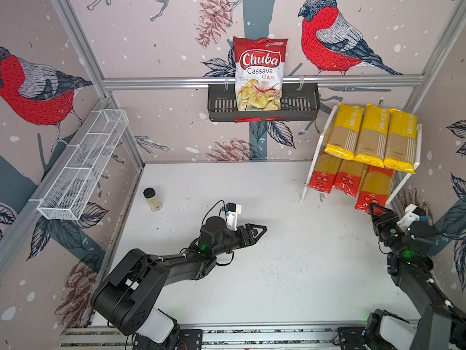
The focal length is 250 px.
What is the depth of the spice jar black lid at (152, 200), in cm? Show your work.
Edge pixels: (146, 188), (159, 211)
Real size: about 11.1 cm
Apparent size = sqrt((159 - 146)^2 + (211 - 188)^2) = 26 px
Distance = focal length * real size / apparent size = 250 * 11.1 / 26 = 106.7 cm
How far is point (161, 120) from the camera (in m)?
1.096
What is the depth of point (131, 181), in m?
1.218
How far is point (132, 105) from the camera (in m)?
1.054
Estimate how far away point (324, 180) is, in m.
0.913
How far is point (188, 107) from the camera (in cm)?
106.5
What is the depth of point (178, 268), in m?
0.556
